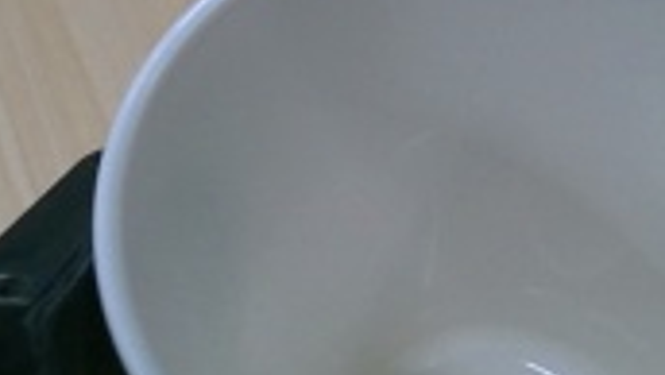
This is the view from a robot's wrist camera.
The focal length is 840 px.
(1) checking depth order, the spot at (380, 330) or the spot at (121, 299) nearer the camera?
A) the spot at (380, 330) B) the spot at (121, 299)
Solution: B
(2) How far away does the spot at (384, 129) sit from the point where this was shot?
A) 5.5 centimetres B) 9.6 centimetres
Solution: B
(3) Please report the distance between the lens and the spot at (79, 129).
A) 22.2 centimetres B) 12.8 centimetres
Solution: A
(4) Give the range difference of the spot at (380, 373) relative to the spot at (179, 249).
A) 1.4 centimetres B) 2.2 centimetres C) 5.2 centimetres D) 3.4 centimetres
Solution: C
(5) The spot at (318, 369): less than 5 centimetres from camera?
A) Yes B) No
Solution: B
